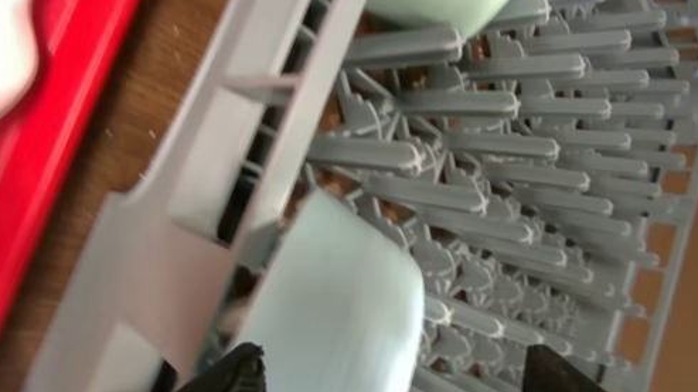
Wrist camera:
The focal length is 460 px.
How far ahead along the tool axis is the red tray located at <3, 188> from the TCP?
approx. 0.073 m
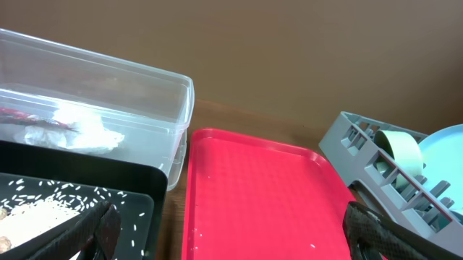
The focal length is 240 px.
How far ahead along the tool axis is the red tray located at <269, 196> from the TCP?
approx. 0.221 m
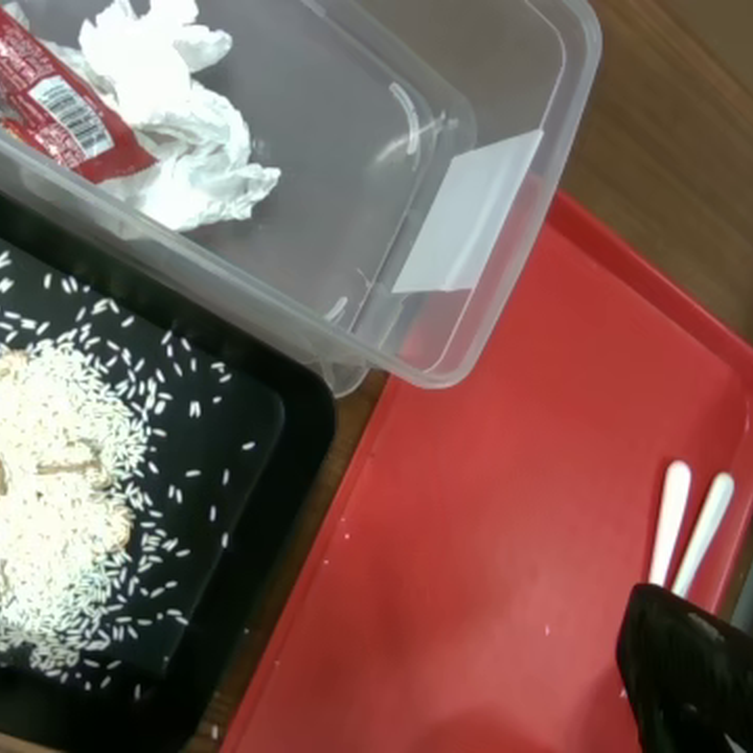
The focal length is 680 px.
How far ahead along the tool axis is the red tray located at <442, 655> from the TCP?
approx. 0.206 m
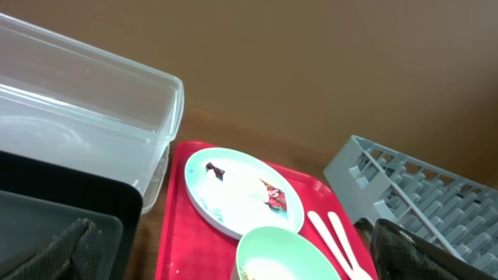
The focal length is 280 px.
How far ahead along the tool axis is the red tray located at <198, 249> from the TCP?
approx. 0.149 m
